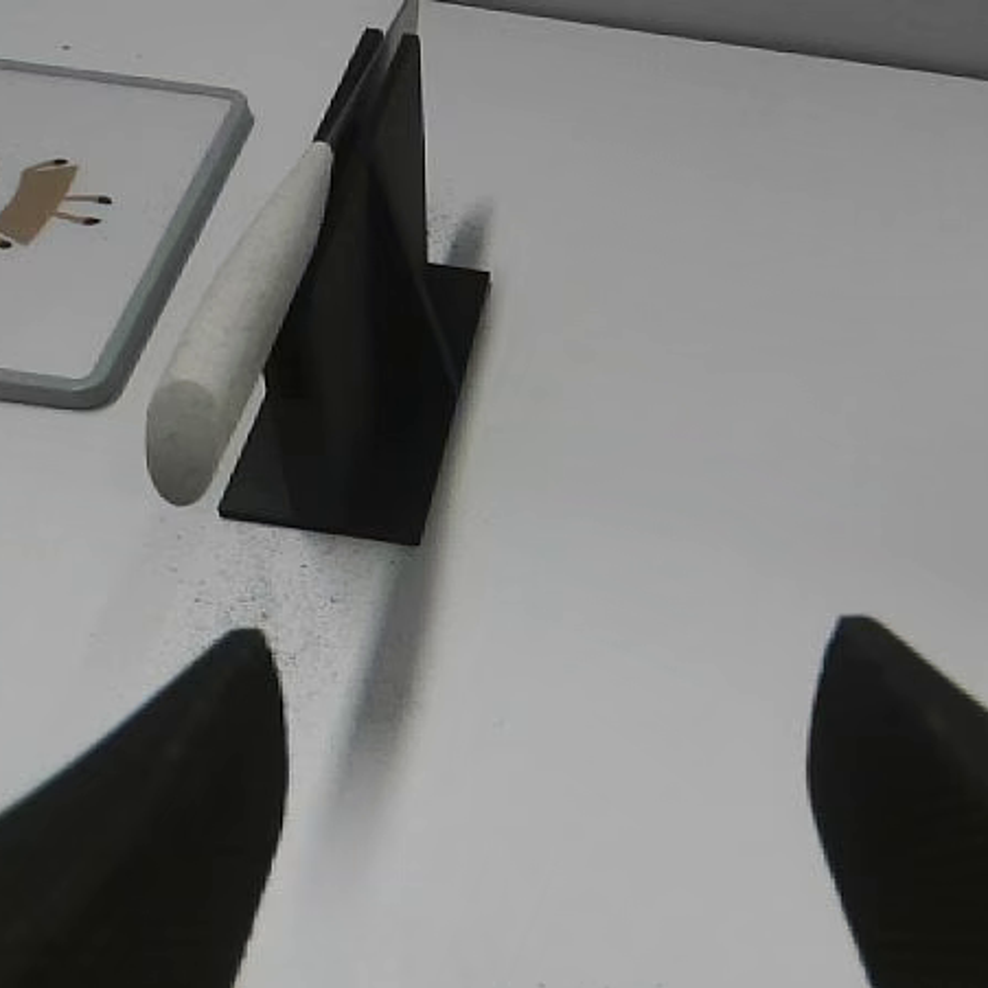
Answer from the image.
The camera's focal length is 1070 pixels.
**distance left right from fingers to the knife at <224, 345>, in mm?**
79 mm to the left

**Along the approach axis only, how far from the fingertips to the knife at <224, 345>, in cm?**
15.8 cm

